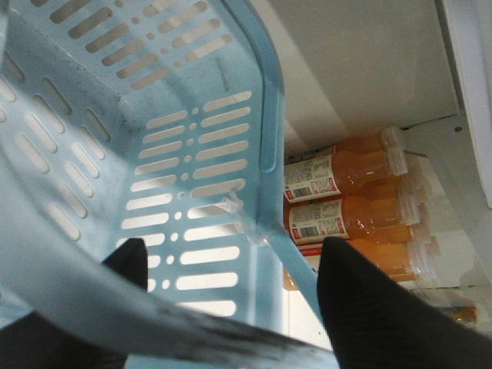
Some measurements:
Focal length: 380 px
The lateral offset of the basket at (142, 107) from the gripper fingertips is nine centimetres to the left.
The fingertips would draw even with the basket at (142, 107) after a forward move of twenty-six centimetres.
